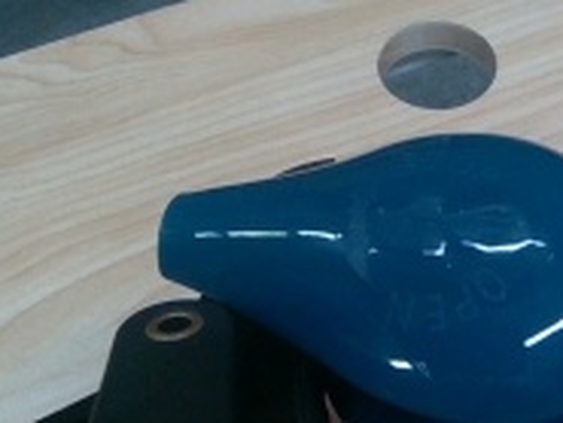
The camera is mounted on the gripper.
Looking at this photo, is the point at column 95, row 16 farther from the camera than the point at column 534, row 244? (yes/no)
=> yes
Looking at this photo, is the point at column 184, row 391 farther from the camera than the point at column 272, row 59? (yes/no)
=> no
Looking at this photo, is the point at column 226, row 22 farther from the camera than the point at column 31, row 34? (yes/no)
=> no
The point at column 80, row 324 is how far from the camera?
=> 0.239 m
